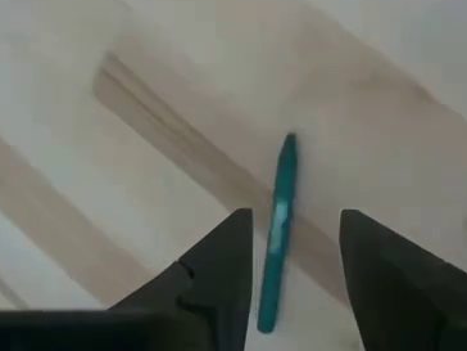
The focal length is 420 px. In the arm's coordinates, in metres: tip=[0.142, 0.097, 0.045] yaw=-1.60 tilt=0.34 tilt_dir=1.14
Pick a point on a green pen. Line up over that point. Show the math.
Green pen: pixel (276, 228)
Going straight down, the gripper lands at: (334, 167)
Offset right in the picture ≈ -0.022 m
Offset up in the picture ≈ -0.027 m
Picture right, in the arm's axes = (cos(yaw), sin(yaw)) = (cos(-1.60), sin(-1.60)) = (-0.029, -1.000)
Picture up, in the arm's axes = (-sin(yaw), cos(yaw)) = (1.000, -0.029)
Move = offset right × picture right + offset up × picture up = -0.022 × (-0.029, -1.000) + (-0.027) × (1.000, -0.029) = (-0.026, 0.023) m
Target = tip + move = (0.142, 0.097) + (-0.026, 0.023) = (0.116, 0.120) m
Length of the move = √((-0.026)² + 0.023²) = 0.035 m
Lined up before the move (within 0.02 m)? 0.035 ≥ 0.02, so no
